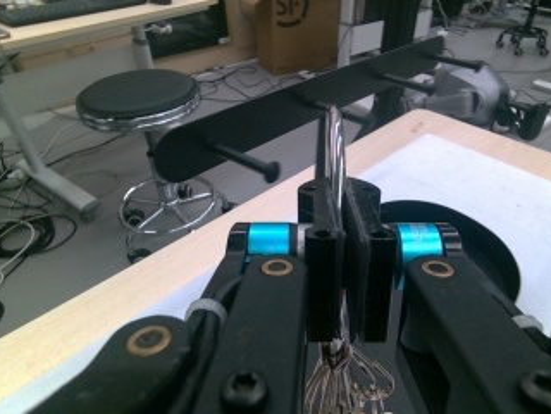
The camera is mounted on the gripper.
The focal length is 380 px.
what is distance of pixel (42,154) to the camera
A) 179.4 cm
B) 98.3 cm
A)

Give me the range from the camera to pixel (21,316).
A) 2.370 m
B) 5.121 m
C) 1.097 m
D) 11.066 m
C)

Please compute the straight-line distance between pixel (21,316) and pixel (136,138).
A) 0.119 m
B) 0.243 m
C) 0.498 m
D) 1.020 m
D)

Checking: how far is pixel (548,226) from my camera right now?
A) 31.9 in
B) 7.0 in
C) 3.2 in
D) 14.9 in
D)

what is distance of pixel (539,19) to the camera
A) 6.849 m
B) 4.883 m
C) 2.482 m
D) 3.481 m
D)

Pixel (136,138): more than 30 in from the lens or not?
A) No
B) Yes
B)

